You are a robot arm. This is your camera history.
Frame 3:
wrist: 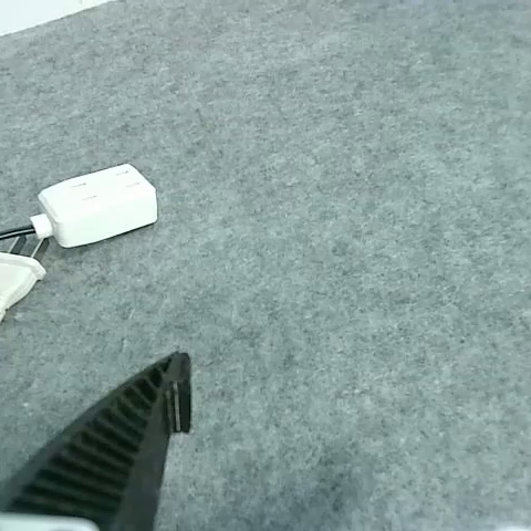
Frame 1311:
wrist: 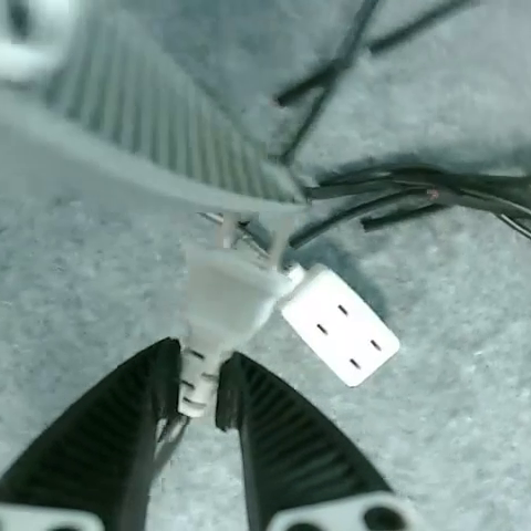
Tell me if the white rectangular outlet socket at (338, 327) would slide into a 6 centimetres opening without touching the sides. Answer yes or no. yes
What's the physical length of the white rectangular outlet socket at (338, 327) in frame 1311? 4.9 centimetres
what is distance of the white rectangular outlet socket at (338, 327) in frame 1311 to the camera 20.8 centimetres
